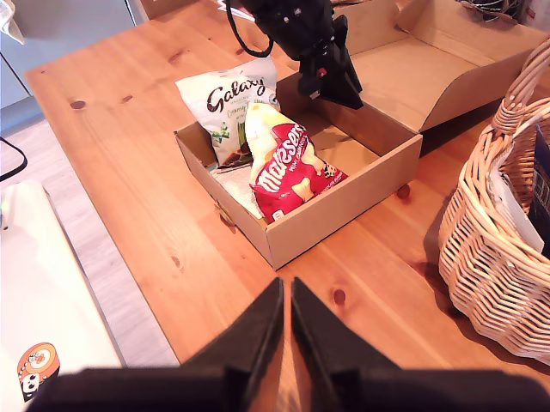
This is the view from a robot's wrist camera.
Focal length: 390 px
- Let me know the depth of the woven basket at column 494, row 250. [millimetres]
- 269 millimetres.
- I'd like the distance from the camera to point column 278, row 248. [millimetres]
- 378 millimetres.
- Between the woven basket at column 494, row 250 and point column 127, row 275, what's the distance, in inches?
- 14 inches.
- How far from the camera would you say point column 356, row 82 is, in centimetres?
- 42 centimetres.
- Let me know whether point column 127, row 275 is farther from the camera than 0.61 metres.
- No.
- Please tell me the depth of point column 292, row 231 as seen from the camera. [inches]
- 15 inches.
